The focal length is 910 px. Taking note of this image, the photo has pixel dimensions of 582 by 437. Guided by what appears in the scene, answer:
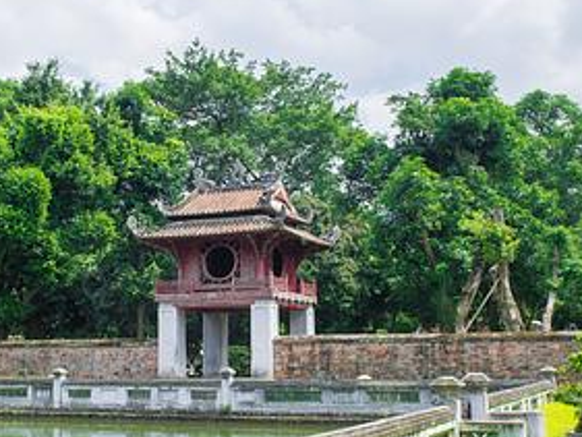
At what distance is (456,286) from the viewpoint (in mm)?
36057

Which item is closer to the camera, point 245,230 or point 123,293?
point 245,230

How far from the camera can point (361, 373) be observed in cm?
2894

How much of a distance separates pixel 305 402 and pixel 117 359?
34.7 ft

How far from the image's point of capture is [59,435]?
21.5 metres

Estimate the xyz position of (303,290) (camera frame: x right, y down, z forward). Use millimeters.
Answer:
(438, 2643, 33295)

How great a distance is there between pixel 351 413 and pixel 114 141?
706 inches

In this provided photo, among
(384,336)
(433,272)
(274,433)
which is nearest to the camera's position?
(274,433)

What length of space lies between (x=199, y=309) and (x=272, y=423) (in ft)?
30.8

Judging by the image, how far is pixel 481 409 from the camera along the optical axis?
16217 millimetres

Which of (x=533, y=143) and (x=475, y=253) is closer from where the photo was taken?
(x=475, y=253)

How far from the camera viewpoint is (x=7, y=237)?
1263 inches

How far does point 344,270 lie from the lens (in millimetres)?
38329

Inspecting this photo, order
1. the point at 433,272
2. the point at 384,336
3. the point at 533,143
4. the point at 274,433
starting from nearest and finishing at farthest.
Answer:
the point at 274,433 → the point at 384,336 → the point at 433,272 → the point at 533,143

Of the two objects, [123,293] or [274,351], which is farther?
[123,293]

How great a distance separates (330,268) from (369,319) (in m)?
3.45

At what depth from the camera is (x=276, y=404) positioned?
2325 cm

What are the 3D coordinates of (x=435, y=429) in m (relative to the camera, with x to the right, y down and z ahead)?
(2.22, 3.25, 14.15)

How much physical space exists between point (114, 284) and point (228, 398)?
12525 millimetres

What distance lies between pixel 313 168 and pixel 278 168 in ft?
5.76

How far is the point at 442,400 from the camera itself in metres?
17.1

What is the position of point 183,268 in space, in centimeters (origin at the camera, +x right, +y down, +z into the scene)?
(-379, 175, 3184)

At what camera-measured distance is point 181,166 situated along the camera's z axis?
38737 millimetres
